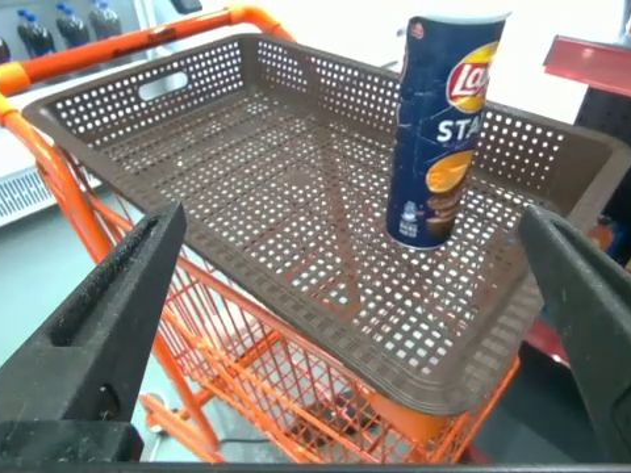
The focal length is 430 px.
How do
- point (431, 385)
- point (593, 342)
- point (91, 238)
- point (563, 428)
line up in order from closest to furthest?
point (593, 342), point (431, 385), point (91, 238), point (563, 428)

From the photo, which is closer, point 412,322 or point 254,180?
point 412,322

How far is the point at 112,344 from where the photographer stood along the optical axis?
8.5cm

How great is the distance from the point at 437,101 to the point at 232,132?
1.060ft

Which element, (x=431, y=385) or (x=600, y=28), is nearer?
(x=431, y=385)

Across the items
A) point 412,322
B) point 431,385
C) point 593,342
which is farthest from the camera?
point 412,322

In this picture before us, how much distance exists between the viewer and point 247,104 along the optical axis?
2.010 ft

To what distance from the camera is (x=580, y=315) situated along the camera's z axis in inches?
3.92

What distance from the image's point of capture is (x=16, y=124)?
1.428 ft

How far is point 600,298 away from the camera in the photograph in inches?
3.68

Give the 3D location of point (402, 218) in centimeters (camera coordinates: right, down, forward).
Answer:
(7.7, -1.5, 37.8)

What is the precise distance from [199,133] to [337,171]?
19.1 centimetres

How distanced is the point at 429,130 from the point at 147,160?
0.34 m

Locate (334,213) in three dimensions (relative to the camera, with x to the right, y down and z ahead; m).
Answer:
(0.021, -0.023, 0.441)

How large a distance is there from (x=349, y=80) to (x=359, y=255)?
26.3 centimetres

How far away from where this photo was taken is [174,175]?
0.49 metres

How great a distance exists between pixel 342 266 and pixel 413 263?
0.203 ft

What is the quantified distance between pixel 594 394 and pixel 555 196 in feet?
1.28

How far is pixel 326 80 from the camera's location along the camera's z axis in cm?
57.2

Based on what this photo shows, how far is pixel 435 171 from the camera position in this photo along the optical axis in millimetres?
334

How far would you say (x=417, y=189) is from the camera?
0.35m

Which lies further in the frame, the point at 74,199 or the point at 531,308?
the point at 74,199

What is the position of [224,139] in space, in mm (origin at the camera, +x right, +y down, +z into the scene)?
(-111, -119, 545)
